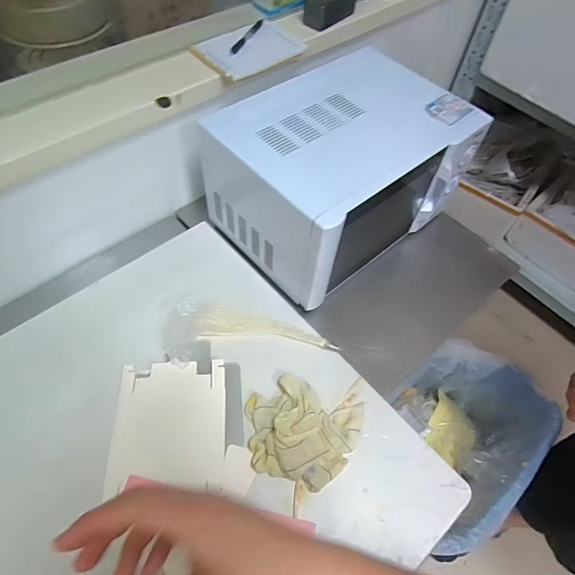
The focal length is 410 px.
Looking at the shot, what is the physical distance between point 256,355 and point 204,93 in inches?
19.45

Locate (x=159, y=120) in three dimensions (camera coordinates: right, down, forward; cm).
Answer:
(-22.7, -29.5, 72.2)

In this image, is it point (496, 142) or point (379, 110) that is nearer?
point (379, 110)

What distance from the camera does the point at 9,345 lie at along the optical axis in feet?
2.33

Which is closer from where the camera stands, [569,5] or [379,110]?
[379,110]

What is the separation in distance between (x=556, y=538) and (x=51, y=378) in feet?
4.95

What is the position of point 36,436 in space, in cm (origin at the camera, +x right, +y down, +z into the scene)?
(-39.9, 23.7, 64.9)

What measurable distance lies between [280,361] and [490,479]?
65.0 centimetres

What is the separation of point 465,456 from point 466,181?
1.03 m

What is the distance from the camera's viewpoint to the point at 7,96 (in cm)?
66.5

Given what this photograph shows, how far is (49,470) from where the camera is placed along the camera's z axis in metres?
0.63

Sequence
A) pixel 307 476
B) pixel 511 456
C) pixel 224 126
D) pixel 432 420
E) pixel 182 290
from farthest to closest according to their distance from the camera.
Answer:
1. pixel 432 420
2. pixel 511 456
3. pixel 182 290
4. pixel 224 126
5. pixel 307 476

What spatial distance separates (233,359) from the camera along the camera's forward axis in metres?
0.72

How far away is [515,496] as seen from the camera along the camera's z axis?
34.10 inches

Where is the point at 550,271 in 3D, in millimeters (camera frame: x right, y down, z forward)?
(1025, -62, 1595)

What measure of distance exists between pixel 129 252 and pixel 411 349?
2.273ft

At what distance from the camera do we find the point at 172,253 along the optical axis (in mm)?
830

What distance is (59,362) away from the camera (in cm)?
71.7

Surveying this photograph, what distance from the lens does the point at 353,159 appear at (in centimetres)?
68.8

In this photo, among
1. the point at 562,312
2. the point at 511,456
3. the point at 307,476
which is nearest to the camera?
the point at 307,476

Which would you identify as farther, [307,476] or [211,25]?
[211,25]

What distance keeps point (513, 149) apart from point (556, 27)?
0.63 m

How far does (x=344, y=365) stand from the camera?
724mm
